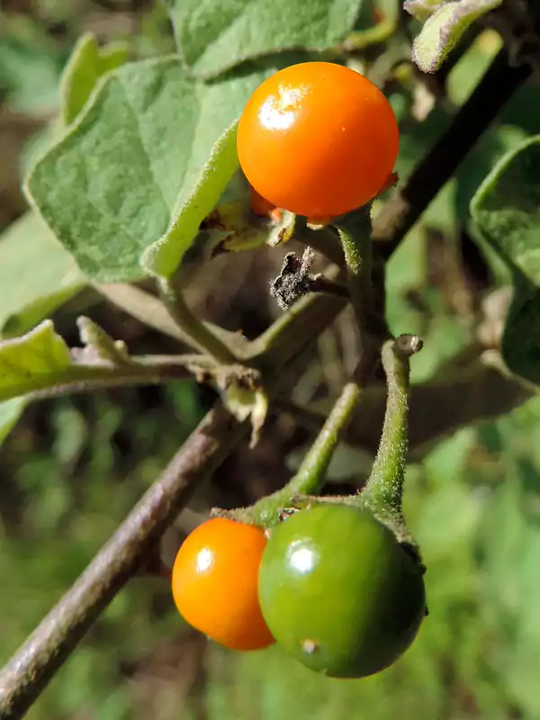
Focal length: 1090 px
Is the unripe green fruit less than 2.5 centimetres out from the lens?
No
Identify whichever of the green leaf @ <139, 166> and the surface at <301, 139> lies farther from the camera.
The green leaf @ <139, 166>
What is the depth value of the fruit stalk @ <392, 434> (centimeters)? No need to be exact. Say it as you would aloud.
Six centimetres
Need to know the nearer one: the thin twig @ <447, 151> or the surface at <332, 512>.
The surface at <332, 512>
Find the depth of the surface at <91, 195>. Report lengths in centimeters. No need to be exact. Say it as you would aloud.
Eight centimetres
